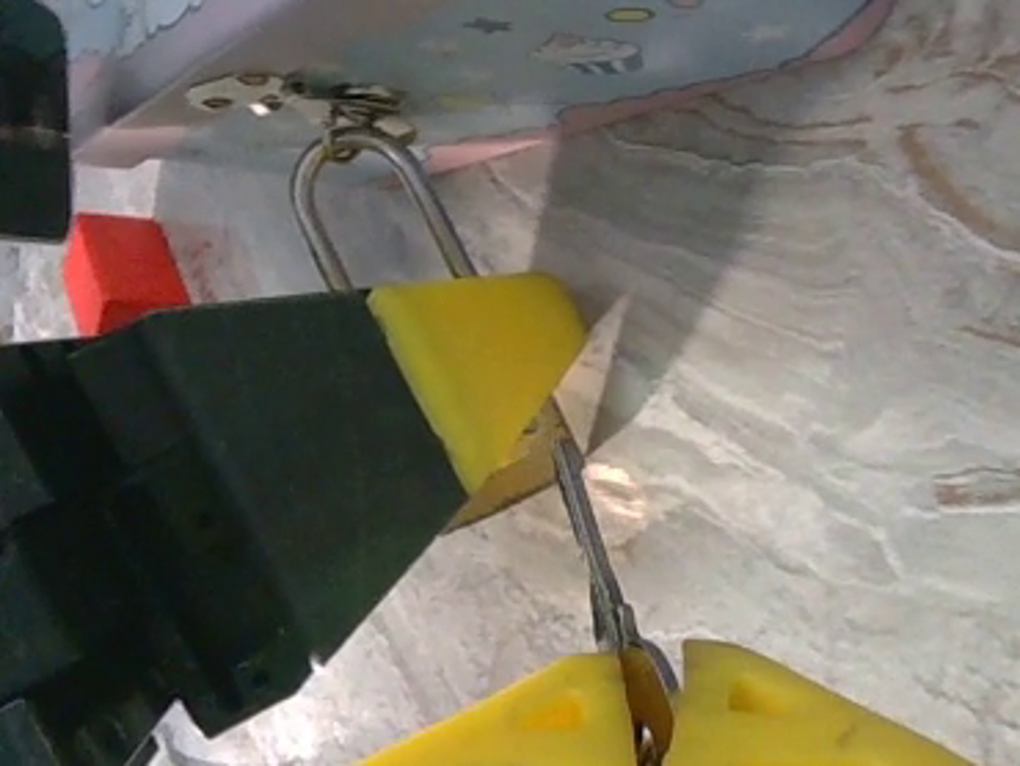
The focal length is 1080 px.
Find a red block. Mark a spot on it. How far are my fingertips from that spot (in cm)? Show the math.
Where the fingertips would meet: at (648, 710), depth ≈ 9.4 cm
Red block: at (119, 268), depth ≈ 37.8 cm
Ahead = object depth − fingertip depth = 37.8 − 9.4 = 28.4 cm
Right of the fingertips ≈ -18.3 cm
Down from the fingertips ≈ -4.7 cm
Distance = √(ahead² + right² + down²) = √(28.4² + (-18.3)² + (-4.7)²) = 34.1 cm
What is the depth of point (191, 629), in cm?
14.4
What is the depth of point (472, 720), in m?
0.079
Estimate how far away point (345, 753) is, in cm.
27.0
